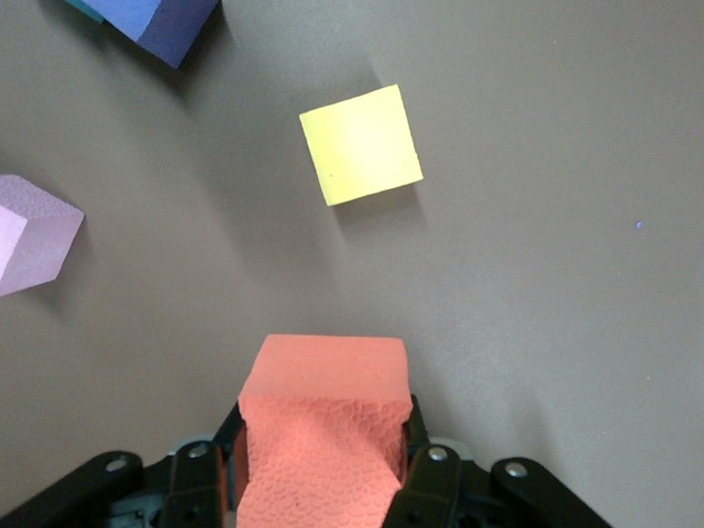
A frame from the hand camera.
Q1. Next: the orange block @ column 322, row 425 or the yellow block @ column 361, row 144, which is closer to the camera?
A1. the orange block

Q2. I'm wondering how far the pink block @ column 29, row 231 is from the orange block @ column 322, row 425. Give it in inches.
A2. 11 inches

